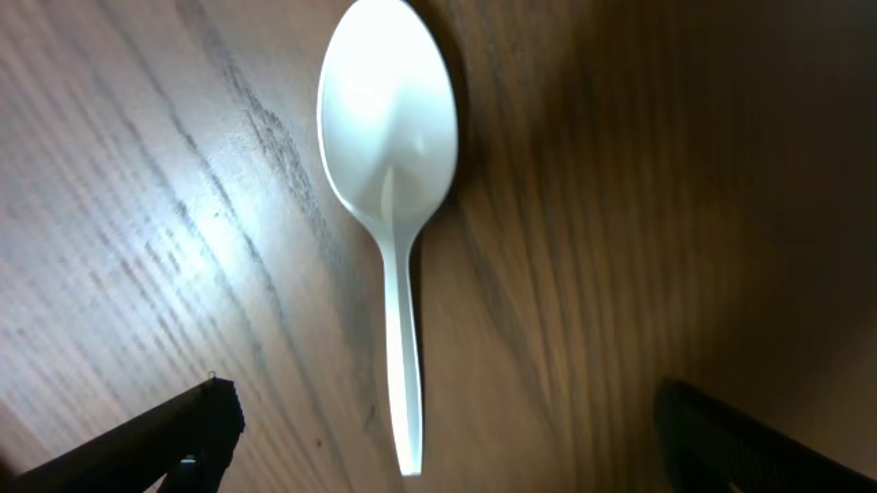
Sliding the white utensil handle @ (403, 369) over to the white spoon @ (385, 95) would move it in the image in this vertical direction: up.
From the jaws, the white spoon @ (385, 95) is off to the left as seen in the photo.
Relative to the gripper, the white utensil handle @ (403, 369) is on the left.
